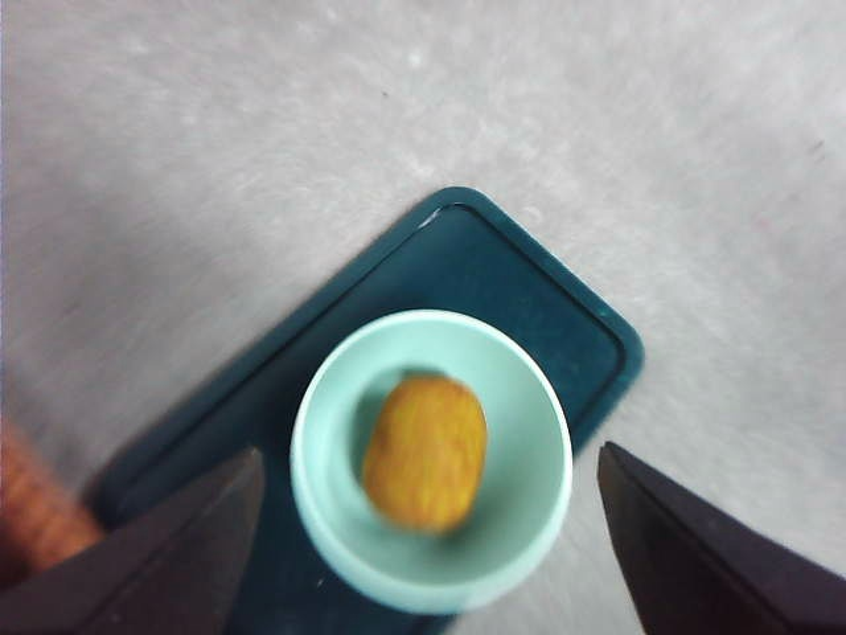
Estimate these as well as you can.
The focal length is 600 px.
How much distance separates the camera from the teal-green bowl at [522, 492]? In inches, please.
11.0in

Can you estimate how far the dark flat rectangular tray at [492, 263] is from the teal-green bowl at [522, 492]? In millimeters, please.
142mm

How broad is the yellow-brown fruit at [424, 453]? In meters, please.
0.053m

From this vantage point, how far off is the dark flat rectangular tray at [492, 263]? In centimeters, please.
36.4cm

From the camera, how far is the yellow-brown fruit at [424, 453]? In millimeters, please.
266mm

